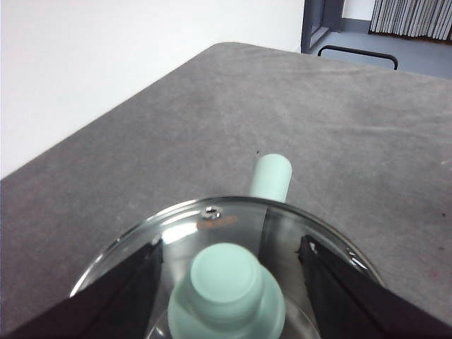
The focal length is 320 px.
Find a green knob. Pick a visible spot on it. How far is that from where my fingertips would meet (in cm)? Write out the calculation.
Where the fingertips would meet: at (233, 246), depth ≈ 12.3 cm
Green knob: at (226, 282), depth ≈ 12.3 cm
Ahead = object depth - fingertip depth = 12.3 - 12.3 = 0.0 cm
Right of the fingertips ≈ -0.3 cm
Down from the fingertips ≈ 1.4 cm
Straight-line distance = √(ahead² + right² + down²) = √(0.0² + (-0.3)² + 1.4²) = 1.4 cm
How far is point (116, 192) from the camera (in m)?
0.422
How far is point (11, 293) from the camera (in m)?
0.319
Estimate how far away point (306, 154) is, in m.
0.469
